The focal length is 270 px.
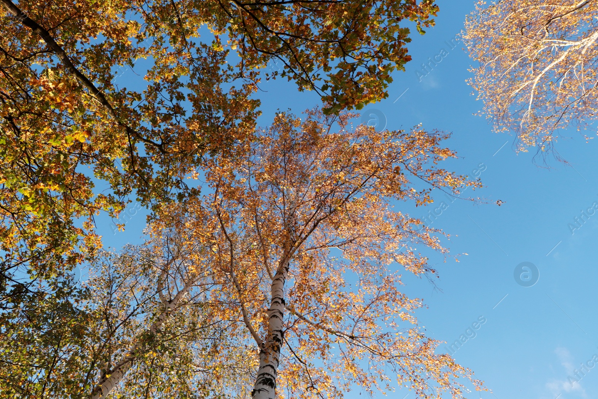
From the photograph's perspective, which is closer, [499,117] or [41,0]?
[41,0]

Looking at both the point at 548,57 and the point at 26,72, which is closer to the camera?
the point at 26,72

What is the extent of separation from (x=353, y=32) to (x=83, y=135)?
12.9 ft

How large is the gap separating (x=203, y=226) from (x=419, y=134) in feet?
22.1

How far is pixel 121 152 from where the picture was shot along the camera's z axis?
257 inches

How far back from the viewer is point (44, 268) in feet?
20.9

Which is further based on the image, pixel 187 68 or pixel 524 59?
pixel 524 59

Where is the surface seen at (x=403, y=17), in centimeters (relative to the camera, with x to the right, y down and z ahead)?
(139, -241, 354)

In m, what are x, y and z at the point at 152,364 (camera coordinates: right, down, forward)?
(-3.07, 3.45, 5.60)

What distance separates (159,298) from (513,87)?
16.9 metres

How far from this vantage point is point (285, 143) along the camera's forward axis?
8583 millimetres

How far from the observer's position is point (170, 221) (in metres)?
7.43

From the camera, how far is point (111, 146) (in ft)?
20.7

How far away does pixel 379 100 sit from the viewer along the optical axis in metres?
3.67

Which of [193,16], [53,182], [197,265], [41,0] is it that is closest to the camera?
[53,182]

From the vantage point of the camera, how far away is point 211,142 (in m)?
6.28

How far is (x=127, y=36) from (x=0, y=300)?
6985 mm

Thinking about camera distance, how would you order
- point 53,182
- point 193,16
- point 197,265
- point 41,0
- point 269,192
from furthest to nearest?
point 197,265
point 269,192
point 193,16
point 41,0
point 53,182

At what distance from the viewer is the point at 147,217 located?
659cm

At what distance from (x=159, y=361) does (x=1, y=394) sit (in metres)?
2.92

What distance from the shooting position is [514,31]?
10050mm

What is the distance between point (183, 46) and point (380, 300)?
8.48 meters

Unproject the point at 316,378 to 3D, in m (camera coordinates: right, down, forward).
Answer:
(0.50, 5.03, 7.53)
